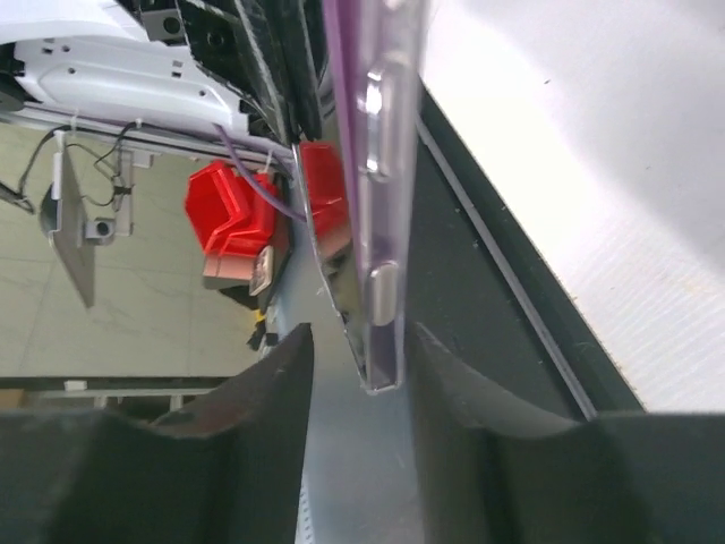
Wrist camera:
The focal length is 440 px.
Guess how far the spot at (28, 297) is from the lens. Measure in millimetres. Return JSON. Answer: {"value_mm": 2474}
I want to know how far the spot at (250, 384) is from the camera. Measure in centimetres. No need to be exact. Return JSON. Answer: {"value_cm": 9}
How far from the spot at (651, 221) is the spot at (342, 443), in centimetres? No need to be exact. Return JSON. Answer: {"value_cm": 41}
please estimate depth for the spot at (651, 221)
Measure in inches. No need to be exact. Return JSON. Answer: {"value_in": 8}
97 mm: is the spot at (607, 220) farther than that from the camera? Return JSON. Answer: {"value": true}
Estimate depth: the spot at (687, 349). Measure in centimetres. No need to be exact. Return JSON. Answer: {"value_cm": 19}
